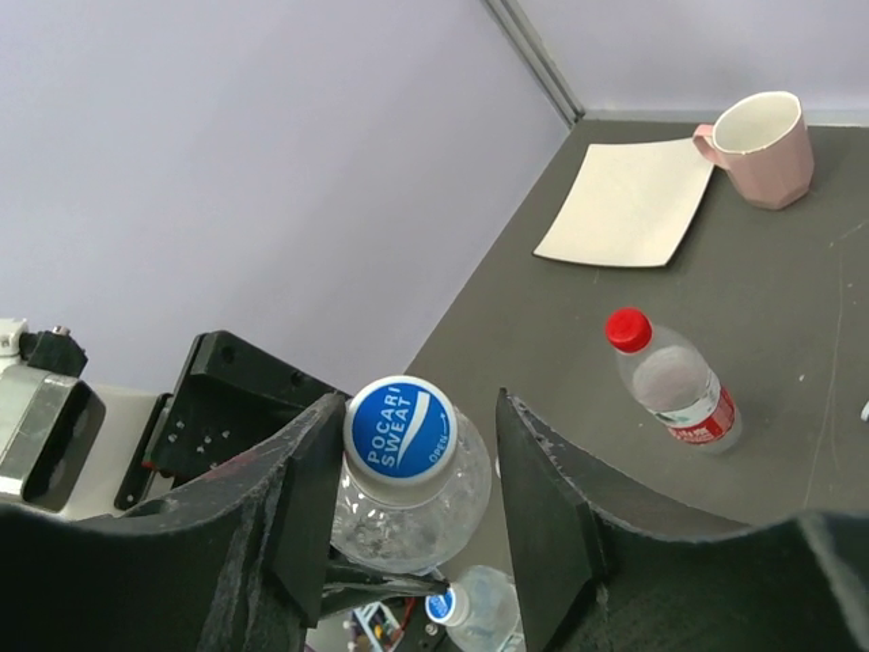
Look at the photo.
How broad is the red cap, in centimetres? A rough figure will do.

3

